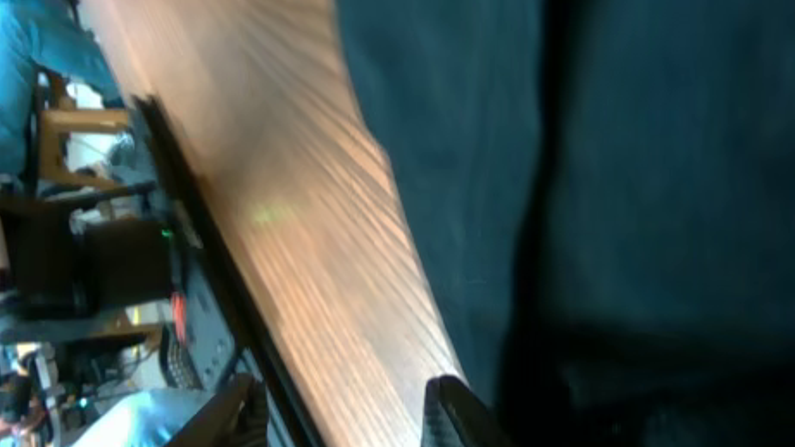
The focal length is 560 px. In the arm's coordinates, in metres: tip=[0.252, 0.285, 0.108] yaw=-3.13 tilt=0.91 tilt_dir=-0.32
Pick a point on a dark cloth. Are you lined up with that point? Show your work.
Dark cloth: pixel (621, 47)
Spot straight below the gripper: (652, 271)
Error right in the image ~ -0.014 m
Error up in the image ~ 0.067 m
Image right, in the arm's axes = (cos(yaw), sin(yaw)) = (cos(-3.13), sin(-3.13)) = (-1.000, -0.012)
Image up, in the arm's axes = (-sin(yaw), cos(yaw)) = (0.012, -1.000)
Move = error right * image right + error up * image up = -0.014 * (-1.000, -0.012) + 0.067 * (0.012, -1.000) = (0.015, -0.067) m
Goal = tip + move = (0.252, 0.285) + (0.015, -0.067) = (0.267, 0.218) m
Length of the move = sqrt(0.015**2 + (-0.067)**2) = 0.069 m
Lined up (within 0.02 m)? 0.069 >= 0.02, so no
